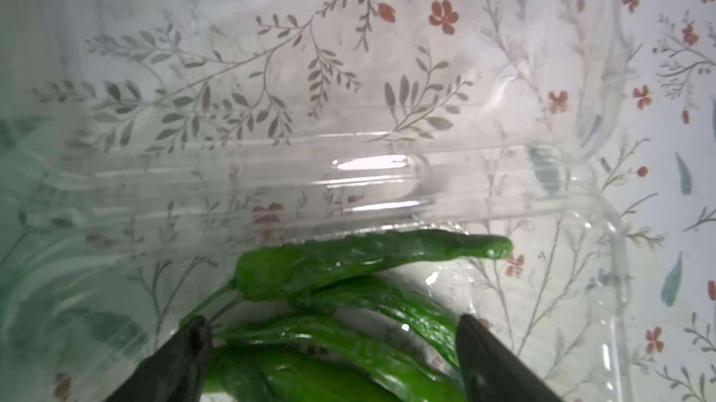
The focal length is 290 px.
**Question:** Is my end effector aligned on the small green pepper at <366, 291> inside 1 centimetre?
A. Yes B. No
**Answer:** B.

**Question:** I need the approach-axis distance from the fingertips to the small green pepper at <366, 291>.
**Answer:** 25 millimetres

